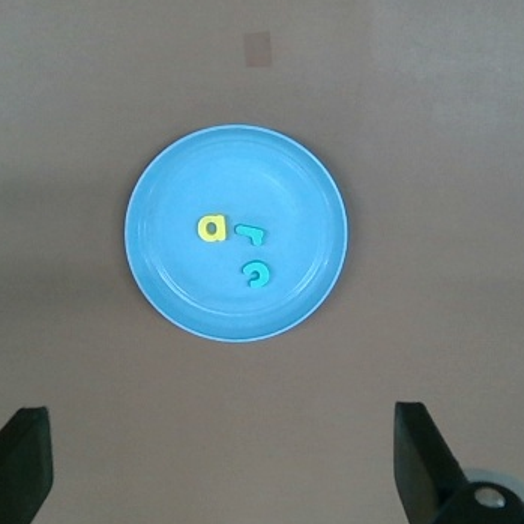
claw tip to the blue plate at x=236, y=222 distance (cm) ... 37.5
